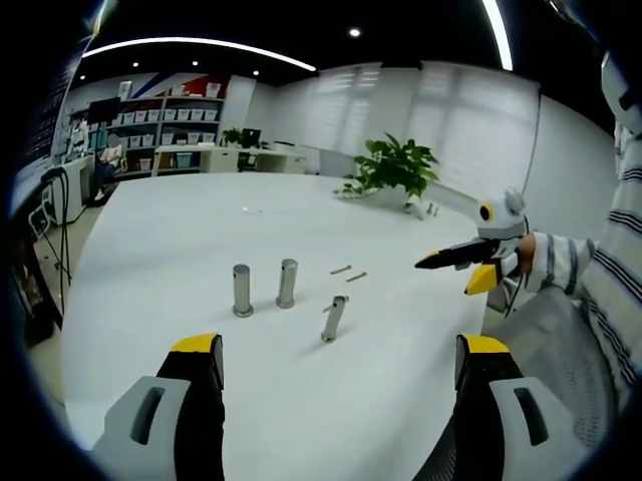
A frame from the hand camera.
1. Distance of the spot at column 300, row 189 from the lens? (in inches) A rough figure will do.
36 inches or so.
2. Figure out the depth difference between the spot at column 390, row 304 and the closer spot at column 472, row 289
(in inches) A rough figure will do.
5 inches, approximately.
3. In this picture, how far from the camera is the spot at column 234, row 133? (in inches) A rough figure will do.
109 inches, roughly.
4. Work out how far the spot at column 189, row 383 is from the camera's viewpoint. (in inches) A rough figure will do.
I'd say 2 inches.
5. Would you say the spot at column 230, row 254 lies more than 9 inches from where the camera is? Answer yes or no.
yes
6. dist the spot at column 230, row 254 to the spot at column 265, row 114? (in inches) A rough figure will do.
roughly 237 inches
